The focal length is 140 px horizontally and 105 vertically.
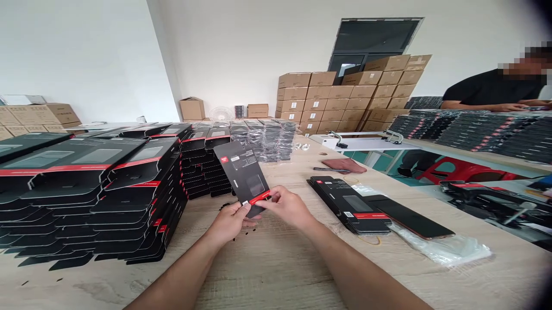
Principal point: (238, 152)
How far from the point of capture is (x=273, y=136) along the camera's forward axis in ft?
2.157

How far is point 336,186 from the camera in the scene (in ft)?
1.577

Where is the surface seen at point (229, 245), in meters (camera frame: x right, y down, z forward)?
(-0.021, 0.292, 0.326)

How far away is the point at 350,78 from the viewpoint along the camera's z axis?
215.5 centimetres

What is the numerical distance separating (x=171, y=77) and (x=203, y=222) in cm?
241.2

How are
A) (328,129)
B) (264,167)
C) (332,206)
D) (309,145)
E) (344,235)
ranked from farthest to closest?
1. (328,129)
2. (309,145)
3. (264,167)
4. (332,206)
5. (344,235)

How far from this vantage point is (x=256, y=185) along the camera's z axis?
36.5 centimetres

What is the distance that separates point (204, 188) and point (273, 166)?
37.4 cm

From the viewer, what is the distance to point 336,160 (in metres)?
0.711

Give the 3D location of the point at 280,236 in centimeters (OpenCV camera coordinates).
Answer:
(10.6, 27.9, 34.3)

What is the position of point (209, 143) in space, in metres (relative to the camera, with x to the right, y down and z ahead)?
(-0.090, -0.038, 0.441)

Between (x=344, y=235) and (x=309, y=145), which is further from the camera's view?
(x=309, y=145)

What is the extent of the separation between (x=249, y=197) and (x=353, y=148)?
1120mm

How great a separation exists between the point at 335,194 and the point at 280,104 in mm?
2193

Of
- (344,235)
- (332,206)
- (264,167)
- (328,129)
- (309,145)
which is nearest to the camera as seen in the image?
(344,235)

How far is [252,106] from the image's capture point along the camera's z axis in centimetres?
239.2

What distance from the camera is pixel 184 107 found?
220.8 centimetres

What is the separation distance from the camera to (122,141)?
322mm

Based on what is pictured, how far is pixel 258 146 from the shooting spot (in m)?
0.680

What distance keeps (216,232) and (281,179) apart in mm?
398

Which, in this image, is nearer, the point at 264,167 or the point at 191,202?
the point at 191,202

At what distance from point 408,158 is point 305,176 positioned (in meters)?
2.350
